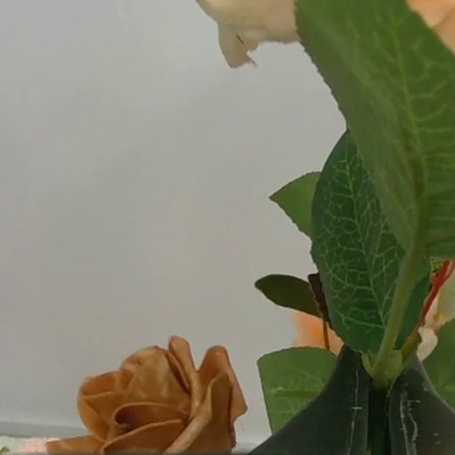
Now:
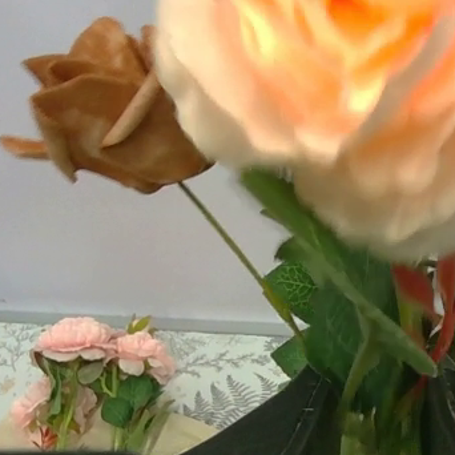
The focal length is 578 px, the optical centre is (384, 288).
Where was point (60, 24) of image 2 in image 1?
[62, 161]
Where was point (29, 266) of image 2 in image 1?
out of view
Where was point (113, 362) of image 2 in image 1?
out of view
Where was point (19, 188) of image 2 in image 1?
out of view
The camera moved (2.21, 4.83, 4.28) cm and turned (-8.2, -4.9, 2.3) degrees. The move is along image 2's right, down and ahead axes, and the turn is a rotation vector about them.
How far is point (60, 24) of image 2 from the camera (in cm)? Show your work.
In image 1: (62, 161)
Lens distortion: too large to triangulate
Depth by eye ≈ 52.9 cm
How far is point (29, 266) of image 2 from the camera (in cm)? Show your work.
In image 1: out of view, so can't triangulate
Depth by eye ≈ 71.9 cm
